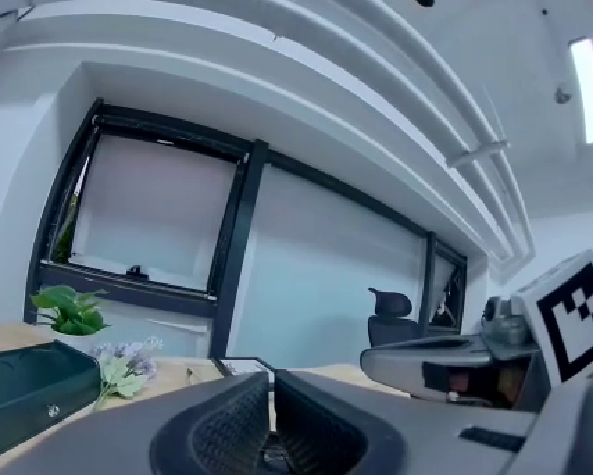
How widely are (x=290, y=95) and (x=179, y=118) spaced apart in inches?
22.83

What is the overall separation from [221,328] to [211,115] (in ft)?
3.438

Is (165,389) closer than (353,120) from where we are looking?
Yes

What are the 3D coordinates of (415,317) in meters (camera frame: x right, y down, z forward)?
(1.112, 0.691, 1.714)

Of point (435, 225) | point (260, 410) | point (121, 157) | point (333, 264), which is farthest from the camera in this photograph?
point (435, 225)

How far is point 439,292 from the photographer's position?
224.5 cm

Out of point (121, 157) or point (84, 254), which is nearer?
point (84, 254)

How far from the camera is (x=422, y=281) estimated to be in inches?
70.74

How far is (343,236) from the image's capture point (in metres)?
1.411

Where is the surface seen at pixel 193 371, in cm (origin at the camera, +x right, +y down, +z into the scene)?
(-24.8, 32.2, 40.4)

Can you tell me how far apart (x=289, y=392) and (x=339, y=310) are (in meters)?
1.330

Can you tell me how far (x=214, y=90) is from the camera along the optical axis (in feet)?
2.639

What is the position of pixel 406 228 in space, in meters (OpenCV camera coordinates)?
(0.938, -0.097, 1.733)

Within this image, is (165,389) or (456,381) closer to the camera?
(456,381)

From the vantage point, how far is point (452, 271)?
236.4 centimetres

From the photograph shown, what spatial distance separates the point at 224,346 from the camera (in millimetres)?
842

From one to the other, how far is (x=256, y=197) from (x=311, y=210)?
39.3cm

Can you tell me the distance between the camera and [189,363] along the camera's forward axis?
51.7 cm

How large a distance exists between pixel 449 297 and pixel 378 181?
78.43 inches

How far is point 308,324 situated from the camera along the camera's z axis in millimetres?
1192

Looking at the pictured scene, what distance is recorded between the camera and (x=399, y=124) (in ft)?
3.717

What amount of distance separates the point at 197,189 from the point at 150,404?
1134 mm

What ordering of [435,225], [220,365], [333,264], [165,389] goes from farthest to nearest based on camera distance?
[435,225] > [333,264] > [220,365] > [165,389]
